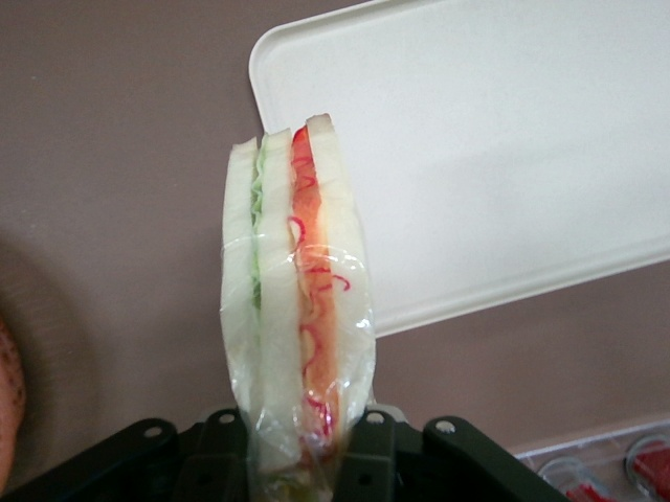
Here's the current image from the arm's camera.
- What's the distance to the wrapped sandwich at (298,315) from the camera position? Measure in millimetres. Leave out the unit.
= 127
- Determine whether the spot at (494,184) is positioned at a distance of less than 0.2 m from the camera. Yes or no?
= no
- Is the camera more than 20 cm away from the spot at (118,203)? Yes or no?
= yes
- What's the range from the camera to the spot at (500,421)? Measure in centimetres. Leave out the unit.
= 37.5
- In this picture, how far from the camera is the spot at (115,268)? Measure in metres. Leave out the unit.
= 0.350
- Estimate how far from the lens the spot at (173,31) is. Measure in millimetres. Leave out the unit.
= 329
